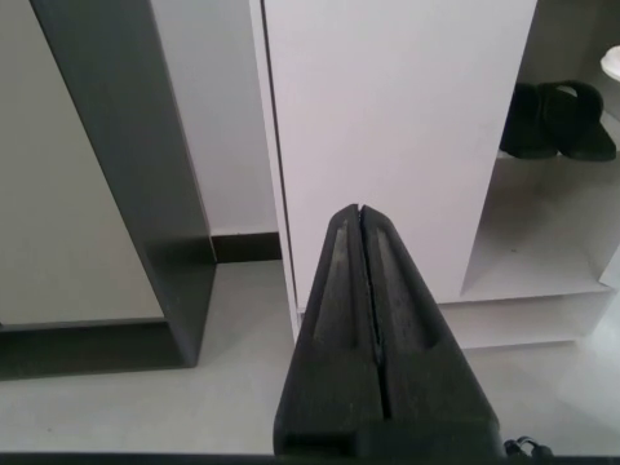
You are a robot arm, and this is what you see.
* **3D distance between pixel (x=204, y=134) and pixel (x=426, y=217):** 317 mm
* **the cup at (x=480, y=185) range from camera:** not visible
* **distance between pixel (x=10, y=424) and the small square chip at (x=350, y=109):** no small square chip in this image
